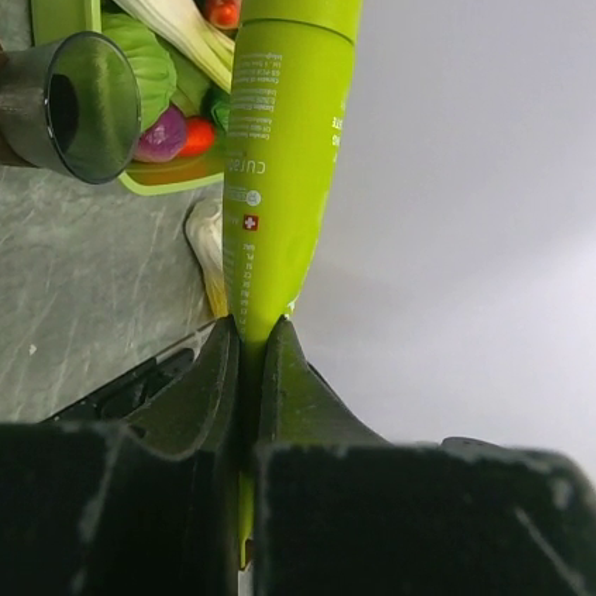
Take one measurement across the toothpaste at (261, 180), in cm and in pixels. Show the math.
Physical size ≈ 2.4 cm
Endpoints: (225, 176), (327, 190)
Size in the image = √((327 − 225)² + (190 − 176)²) = 103 px
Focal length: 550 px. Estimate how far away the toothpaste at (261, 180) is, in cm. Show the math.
Depth = focal length × physical size / size in the image = 550 × 2.4 / 103 = 12.8 cm
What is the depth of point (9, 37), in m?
0.407
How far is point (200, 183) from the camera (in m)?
0.555
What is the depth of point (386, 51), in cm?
78.3
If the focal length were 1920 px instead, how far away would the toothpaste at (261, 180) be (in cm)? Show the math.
Depth = focal length × physical size / size in the image = 1920 × 2.4 / 103 = 44.7 cm
